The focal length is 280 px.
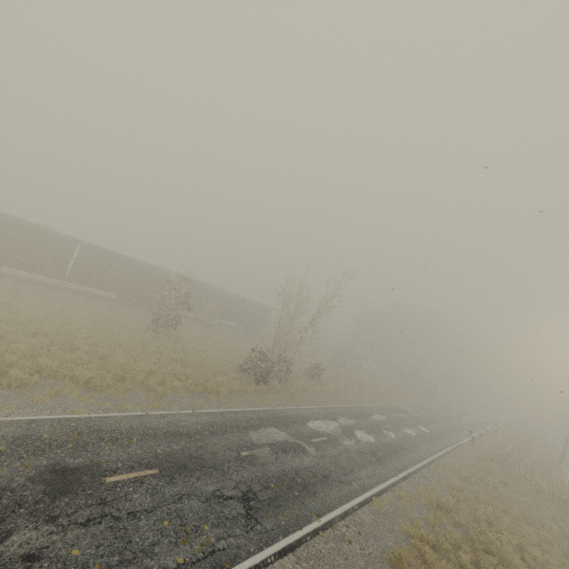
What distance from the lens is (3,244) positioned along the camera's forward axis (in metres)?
22.2

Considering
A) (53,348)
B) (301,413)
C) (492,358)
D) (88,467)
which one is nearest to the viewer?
(88,467)

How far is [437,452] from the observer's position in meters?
21.8

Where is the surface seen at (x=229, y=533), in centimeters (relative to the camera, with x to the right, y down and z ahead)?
(-150, 683, 779)

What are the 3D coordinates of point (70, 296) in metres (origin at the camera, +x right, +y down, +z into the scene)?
(-19.61, 1.10, 26.09)

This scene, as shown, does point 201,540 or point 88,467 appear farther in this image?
point 88,467

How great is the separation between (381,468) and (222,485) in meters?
9.93

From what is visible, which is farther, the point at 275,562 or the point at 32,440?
the point at 32,440

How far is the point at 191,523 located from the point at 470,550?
1165 cm

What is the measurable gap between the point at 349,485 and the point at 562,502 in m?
19.4

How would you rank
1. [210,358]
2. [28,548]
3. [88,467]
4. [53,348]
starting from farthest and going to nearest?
[210,358], [53,348], [88,467], [28,548]

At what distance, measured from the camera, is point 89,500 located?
7.16 m

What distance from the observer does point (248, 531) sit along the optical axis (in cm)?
812

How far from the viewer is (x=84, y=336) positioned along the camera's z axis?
18.0 metres

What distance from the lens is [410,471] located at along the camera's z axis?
1639 cm

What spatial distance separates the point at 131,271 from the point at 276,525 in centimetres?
2718

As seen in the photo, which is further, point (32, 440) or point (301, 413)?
point (301, 413)

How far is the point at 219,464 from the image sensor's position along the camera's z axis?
34.2 feet
